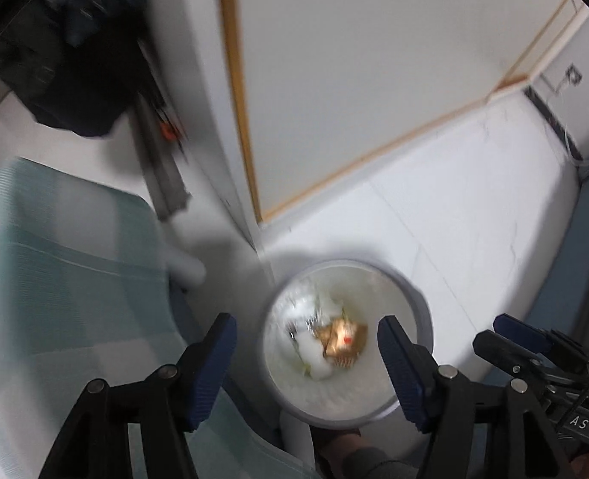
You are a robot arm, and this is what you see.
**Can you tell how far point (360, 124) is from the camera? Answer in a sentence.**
I'd estimate 33 centimetres.

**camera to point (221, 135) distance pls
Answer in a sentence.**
It's about 20 centimetres away.

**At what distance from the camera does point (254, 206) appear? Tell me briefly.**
About 35 centimetres.

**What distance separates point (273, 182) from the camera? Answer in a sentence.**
I'd estimate 33 centimetres.

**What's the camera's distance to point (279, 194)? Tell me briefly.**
Roughly 37 centimetres.

